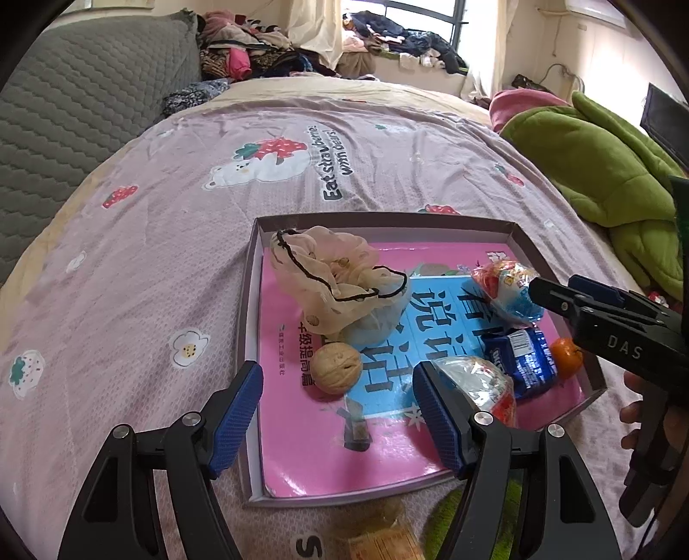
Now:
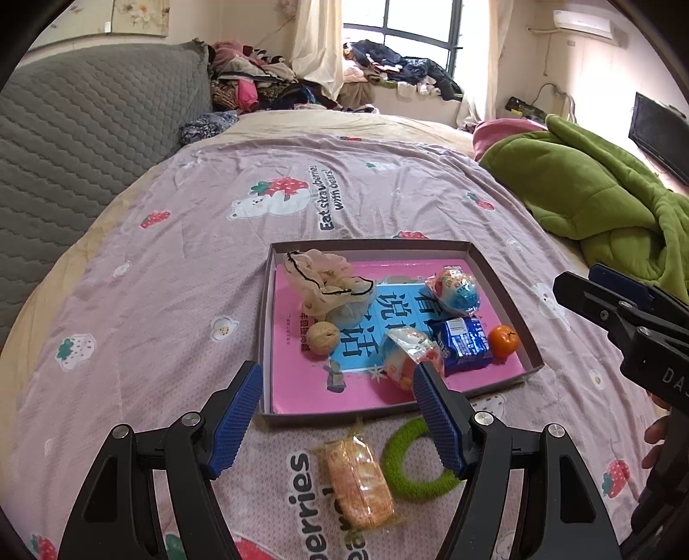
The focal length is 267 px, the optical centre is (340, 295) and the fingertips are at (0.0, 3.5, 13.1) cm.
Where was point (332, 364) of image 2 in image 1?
[351, 406]
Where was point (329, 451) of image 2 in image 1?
[354, 545]
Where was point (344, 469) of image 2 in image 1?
out of view
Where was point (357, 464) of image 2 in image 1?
out of view
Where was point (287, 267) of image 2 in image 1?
[277, 256]
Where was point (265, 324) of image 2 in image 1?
[246, 339]
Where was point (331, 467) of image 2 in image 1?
out of view
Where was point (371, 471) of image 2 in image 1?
out of view
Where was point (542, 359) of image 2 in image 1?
[604, 378]
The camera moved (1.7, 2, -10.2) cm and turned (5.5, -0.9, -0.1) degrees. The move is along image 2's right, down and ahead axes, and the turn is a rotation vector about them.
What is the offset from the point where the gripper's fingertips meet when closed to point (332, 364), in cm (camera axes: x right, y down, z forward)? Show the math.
Same point in image 1: (351, 406)
Lens distortion: small
With the camera's turn undone = (351, 406) rotated by (-5.5, 0.9, 0.1) degrees = (356, 438)
Disparity in y = 438 - 364 = 74 px
Pixels from centre = 438 - 295 = 143 px
Depth = (focal length * move down - pixels from centre * move ahead) / disparity = (267 * 2 - 143 * (-10.2)) / 74 = (534 - (-1458.6)) / 74 = 1992.6 / 74 = 26.9 cm
Right of the camera = (x - centre x) * depth / focal length = (332 - 340) * 26.9 / 267 = -0.8 cm
Down from the camera = (y - centre y) * depth / focal length = (364 - 295) * 26.9 / 267 = 7.0 cm
Offset = (right, down, depth) - fingertips = (-0.8, 7.0, 26.9) - (0.0, 3.5, 13.1) = (-0.8, 3.5, 13.8) cm
Between the fingers? no
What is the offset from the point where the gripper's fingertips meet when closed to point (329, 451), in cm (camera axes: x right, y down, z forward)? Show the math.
Same point in image 1: (354, 545)
Lens distortion: too large to triangulate
Depth ≈ 18.0 cm
Right of the camera ≈ -0.8 cm
Down from the camera ≈ 12.0 cm
Offset = (right, down, depth) - fingertips = (-0.8, 12.0, 18.0) - (0.0, 3.5, 13.1) = (-0.8, 8.5, 4.9) cm
Between the fingers? no
